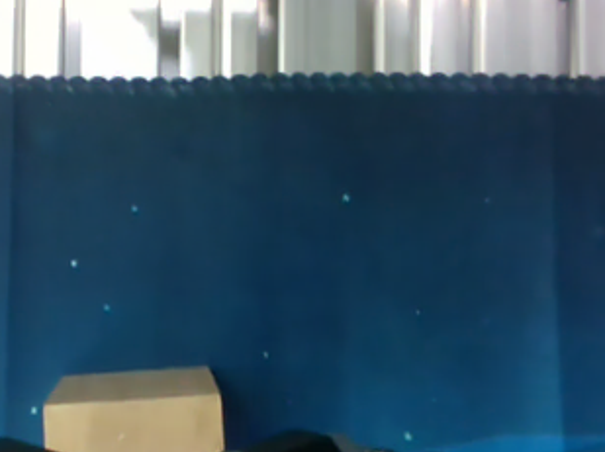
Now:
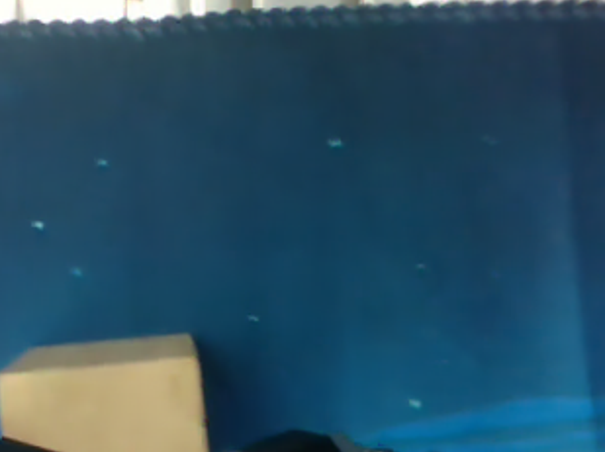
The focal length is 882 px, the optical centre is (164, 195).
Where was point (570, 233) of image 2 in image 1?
[554, 287]
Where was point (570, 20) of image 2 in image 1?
[563, 94]
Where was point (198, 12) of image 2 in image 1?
[227, 75]
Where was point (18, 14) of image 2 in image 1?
[63, 71]
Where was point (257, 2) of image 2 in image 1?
[281, 68]
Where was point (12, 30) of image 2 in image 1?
[57, 85]
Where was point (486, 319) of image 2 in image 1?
[476, 362]
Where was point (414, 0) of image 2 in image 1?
[423, 71]
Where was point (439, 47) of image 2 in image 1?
[443, 115]
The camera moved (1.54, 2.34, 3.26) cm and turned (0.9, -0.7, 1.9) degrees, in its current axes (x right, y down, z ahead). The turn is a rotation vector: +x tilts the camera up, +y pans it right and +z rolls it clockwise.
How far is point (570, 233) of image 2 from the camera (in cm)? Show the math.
Same point in image 1: (554, 287)
Lens distortion: small
With the camera's turn undone = (554, 287) rotated by (-0.9, 0.7, -1.9) degrees = (571, 288)
Disparity in y = 288 - 233 = 55 px
Pixels from centre = 288 - 195 = 93 px
Depth = (focal length × move down - pixels from centre × move ahead) / disparity = (882 × 2.34 - 93 × 3.26) / 55 = (2063.88 - 303.18) / 55 = 1760.7 / 55 = 32.0 cm
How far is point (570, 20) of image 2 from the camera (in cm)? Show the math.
Same point in image 1: (563, 94)
Lens distortion: small
With the camera's turn undone = (563, 94) rotated by (-0.9, 0.7, -1.9) degrees = (572, 94)
Disparity in y = 94 - 20 = 74 px
Pixels from centre = 94 - 195 = -101 px
Depth = (focal length × move down - pixels from centre × move ahead) / disparity = (882 × 2.34 - (-101) × 3.26) / 74 = (2063.88 - (-329.26)) / 74 = 2393.14 / 74 = 32.3 cm
